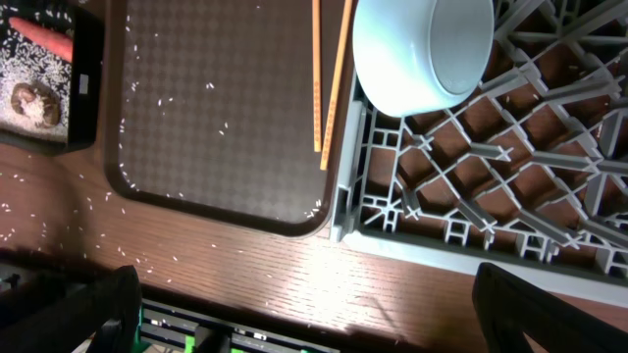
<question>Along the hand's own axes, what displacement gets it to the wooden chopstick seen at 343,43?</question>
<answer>Using the gripper's own axes, the move from the fingertips to the wooden chopstick seen at 343,43 is 1.2 in right, 2.3 in up and 10.7 in forward.</answer>
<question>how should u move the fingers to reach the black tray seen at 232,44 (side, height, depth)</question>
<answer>I'd say 3.5 in left, 2.2 in up and 12.1 in forward.</answer>
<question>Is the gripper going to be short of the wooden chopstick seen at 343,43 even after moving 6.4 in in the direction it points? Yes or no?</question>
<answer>Yes</answer>
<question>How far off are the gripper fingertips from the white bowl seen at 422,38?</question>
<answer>My estimate: 6.7 in.</answer>
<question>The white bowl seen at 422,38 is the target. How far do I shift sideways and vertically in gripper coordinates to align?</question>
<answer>The alignment correction needed for the white bowl seen at 422,38 in the gripper frame is 2.7 in right and 2.6 in up.</answer>
